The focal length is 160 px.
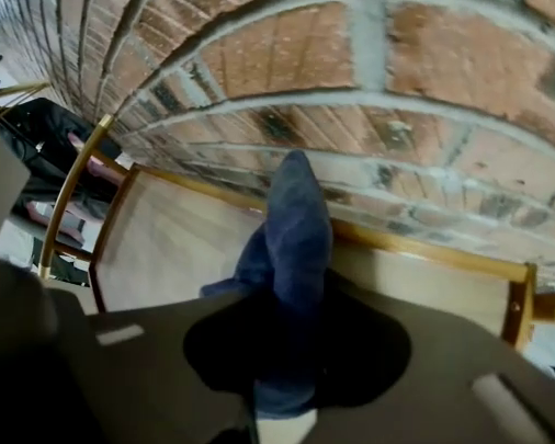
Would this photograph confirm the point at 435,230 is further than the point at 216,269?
Yes

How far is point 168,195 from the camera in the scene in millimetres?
226

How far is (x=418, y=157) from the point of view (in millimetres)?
95

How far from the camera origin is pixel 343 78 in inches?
2.76

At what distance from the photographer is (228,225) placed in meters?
0.160

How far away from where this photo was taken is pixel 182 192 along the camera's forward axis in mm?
211

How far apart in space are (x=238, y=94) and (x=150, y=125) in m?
0.247

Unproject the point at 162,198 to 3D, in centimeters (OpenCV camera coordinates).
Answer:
(-17.6, -3.2, 23.0)

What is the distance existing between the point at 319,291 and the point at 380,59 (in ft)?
0.417

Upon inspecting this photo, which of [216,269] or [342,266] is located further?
[216,269]

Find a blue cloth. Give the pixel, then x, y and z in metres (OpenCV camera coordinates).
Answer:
[295, 242], at (0.009, 0.011, 0.083)

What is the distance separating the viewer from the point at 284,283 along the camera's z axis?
87 mm

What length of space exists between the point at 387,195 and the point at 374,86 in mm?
129

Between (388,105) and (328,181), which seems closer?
(388,105)

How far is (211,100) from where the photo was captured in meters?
0.132

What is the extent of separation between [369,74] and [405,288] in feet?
0.432

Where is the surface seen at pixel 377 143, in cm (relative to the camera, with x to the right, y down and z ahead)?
(7.6, -6.0, 10.4)

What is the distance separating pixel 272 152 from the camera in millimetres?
183
